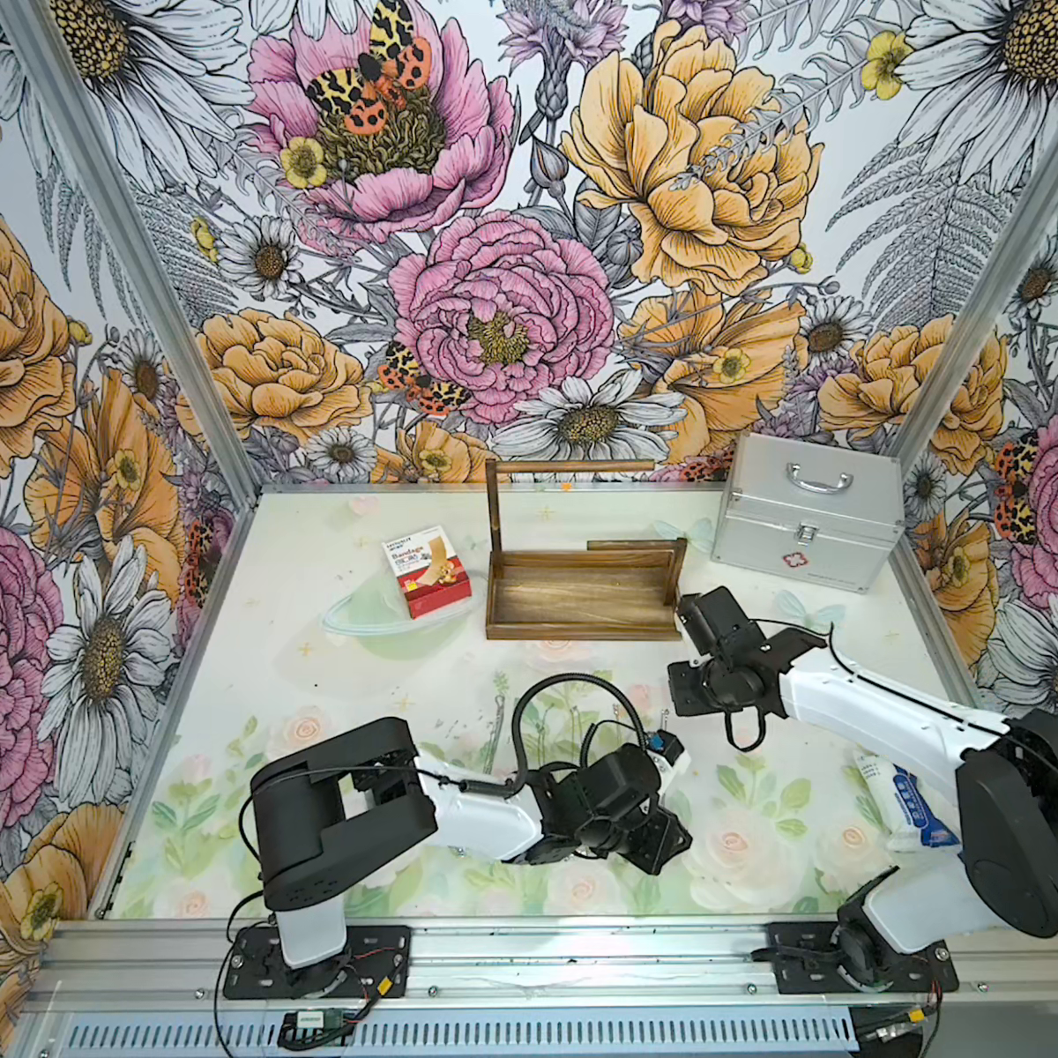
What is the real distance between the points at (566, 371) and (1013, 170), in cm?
64.3
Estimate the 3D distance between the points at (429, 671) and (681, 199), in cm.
75.2
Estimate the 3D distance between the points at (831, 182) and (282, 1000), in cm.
117.9
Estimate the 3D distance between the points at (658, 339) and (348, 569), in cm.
62.3
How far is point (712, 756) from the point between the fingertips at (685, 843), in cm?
14.2
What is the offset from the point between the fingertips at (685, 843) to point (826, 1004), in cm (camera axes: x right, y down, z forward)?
13.5, 13.8, -8.7
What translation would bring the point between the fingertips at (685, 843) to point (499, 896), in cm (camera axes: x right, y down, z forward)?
-22.7, 5.9, -1.1
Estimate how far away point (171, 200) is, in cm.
88.2
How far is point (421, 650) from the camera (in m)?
1.027
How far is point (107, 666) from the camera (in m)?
0.869
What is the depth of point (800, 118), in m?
0.818
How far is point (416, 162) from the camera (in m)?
0.853
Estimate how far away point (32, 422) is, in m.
0.744
